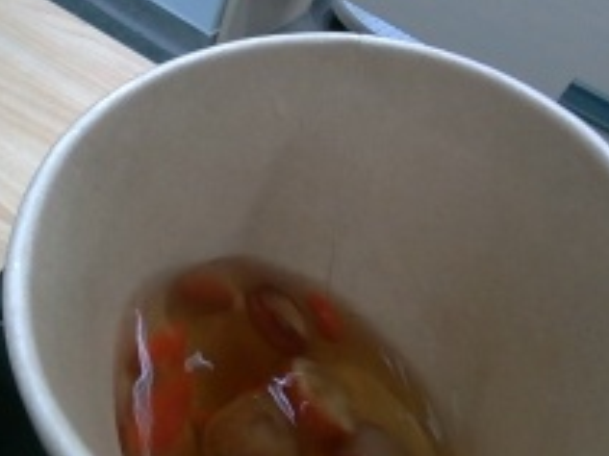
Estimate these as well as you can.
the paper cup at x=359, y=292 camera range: 12.7 cm
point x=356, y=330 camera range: 12.8 cm
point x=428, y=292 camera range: 11.6 cm
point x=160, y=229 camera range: 9.8 cm
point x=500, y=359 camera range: 10.1 cm
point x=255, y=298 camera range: 12.2 cm
